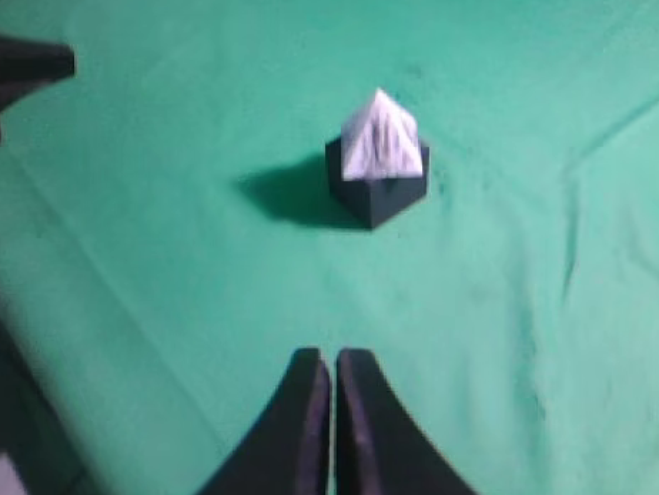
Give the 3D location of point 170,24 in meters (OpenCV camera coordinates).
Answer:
(-0.182, -0.255, 0.786)

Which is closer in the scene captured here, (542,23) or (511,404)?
(511,404)

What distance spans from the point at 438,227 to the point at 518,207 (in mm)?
68

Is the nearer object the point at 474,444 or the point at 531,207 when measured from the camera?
the point at 474,444

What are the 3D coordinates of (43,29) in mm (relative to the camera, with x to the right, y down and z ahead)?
(-332, -254, 802)

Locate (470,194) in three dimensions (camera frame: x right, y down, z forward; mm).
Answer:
(117, -44, 581)

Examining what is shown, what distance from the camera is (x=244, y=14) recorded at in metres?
0.785

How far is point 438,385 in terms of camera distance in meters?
0.481

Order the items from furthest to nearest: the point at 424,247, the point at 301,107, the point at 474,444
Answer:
the point at 301,107 → the point at 424,247 → the point at 474,444

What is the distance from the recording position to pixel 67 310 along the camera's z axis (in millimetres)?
549

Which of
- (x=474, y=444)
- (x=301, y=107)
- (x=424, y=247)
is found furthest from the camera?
(x=301, y=107)

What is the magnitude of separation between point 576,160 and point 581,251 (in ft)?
0.323

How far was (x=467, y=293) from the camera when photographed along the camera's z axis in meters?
0.523

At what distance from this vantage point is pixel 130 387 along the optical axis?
1.651 feet

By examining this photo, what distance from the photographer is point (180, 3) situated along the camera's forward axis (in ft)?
2.668

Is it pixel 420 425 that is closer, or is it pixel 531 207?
pixel 420 425

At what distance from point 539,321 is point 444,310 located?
0.219 ft

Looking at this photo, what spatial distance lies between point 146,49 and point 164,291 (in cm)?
33.6

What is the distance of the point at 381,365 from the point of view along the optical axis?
0.494 m

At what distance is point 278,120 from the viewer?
663mm

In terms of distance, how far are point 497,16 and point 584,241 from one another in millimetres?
313

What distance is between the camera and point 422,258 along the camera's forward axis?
54.6 cm

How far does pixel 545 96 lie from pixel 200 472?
0.444 meters
